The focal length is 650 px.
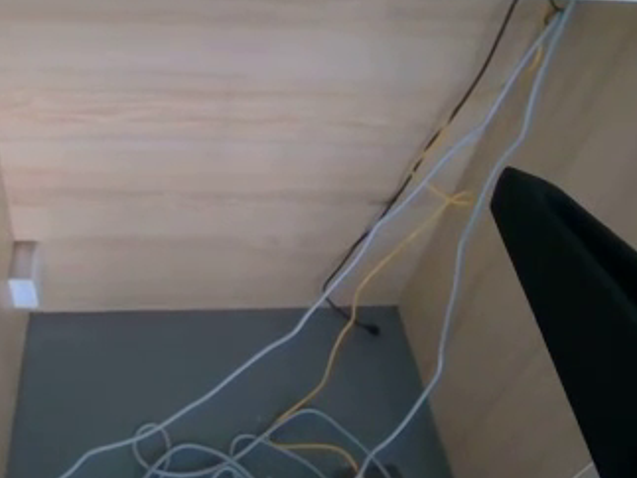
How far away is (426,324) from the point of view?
1.228 metres

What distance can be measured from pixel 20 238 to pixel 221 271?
1.144 feet

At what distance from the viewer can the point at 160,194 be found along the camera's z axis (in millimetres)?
996

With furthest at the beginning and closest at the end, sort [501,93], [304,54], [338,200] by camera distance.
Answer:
[338,200], [501,93], [304,54]

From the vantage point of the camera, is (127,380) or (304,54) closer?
(304,54)

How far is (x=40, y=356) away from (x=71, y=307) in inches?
4.02

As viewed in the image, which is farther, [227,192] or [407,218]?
[407,218]

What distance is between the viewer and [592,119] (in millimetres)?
847

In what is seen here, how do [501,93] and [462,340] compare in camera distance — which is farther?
[462,340]

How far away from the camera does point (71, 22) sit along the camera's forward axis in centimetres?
75.4

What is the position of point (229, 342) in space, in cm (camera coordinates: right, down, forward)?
(-16.0, 19.2, 120.7)

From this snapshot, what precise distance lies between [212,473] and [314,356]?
284mm

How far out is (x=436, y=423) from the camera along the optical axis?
1.210 m

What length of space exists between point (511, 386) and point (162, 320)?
58.6 cm

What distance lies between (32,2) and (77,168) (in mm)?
264

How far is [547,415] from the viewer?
3.113 feet

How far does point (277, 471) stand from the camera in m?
1.096

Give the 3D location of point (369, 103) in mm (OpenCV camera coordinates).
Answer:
(71, -188, 959)

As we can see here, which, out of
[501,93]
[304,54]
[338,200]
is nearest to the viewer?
[304,54]

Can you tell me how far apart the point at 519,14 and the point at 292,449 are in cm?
73.6

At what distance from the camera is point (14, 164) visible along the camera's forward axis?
0.884 metres

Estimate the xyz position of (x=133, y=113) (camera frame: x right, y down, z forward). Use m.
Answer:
(-0.249, -0.168, 0.872)

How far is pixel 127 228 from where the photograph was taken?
1.031 meters
